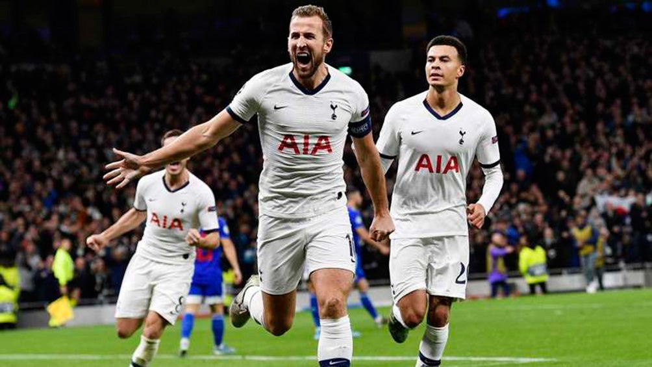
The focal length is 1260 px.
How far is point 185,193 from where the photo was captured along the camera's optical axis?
46.4 feet

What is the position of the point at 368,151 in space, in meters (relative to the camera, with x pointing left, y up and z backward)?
(-0.32, 0.25, -9.52)

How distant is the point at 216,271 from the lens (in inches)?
742

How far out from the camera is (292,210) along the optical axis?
9.46m

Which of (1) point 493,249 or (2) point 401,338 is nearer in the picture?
(2) point 401,338

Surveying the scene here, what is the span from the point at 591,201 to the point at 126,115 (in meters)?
13.7

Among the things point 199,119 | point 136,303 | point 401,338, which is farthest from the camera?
point 199,119

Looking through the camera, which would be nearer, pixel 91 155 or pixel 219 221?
pixel 219 221

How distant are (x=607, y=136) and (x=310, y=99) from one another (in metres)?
29.5

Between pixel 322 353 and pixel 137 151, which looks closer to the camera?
pixel 322 353

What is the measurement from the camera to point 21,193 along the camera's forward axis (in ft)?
104

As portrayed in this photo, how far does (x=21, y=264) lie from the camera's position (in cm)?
2886

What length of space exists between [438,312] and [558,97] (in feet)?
97.0

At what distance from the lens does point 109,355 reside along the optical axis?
712 inches

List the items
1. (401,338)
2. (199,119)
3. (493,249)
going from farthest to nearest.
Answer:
(199,119) → (493,249) → (401,338)

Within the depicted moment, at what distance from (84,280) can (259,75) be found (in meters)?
20.0

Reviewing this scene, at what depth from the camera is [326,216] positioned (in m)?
9.44

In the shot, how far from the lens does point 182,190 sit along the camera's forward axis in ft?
46.4

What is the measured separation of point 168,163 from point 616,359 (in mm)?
6836

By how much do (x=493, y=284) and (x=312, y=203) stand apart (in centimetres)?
2221

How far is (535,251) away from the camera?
30.9 meters

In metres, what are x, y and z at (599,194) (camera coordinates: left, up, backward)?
(-7.45, -0.30, -34.19)

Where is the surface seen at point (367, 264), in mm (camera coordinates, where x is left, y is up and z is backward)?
(-997, -1933, -29906)
